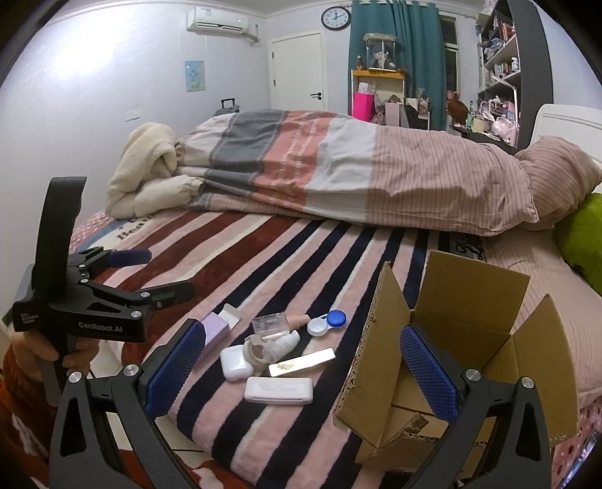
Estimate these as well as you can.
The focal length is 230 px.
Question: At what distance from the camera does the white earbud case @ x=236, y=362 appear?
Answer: 28.0 centimetres

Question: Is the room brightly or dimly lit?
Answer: The room is brightly lit.

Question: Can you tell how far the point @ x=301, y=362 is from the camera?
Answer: 28.5 centimetres

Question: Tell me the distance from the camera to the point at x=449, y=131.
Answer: 202.5 centimetres

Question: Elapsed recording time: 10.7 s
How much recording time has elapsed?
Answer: The elapsed recording time is 10.7 s.

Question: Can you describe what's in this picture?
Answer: A bedroom is seen past black gripper jaws with blue pads, with an open cardboard box and a cluster of small items on a striped bed, and another gripper held in a hand at the left.

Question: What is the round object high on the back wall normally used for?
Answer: It is a clock, used for telling the time.

